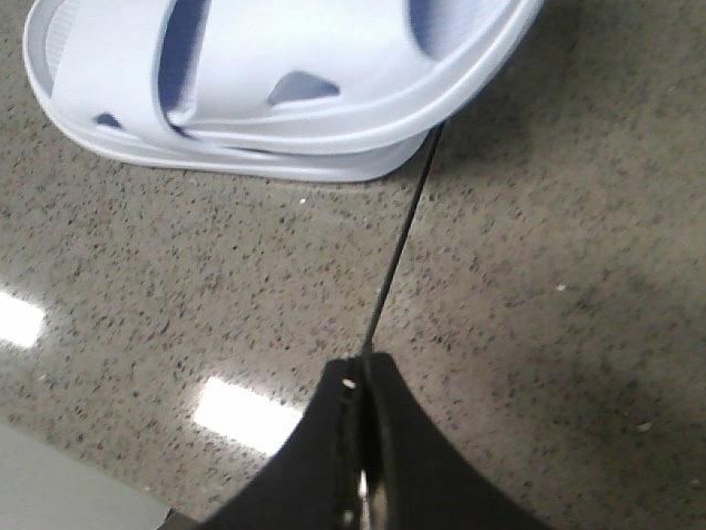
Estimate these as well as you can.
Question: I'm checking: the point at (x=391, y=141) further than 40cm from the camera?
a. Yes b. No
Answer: b

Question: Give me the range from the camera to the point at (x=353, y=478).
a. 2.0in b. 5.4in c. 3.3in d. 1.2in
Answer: c

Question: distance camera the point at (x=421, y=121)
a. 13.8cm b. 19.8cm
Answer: b

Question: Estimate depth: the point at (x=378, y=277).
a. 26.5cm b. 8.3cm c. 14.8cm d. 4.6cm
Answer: a

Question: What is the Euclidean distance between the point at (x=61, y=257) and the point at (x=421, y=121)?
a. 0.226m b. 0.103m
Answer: a

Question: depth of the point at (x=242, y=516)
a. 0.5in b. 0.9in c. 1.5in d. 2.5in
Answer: d

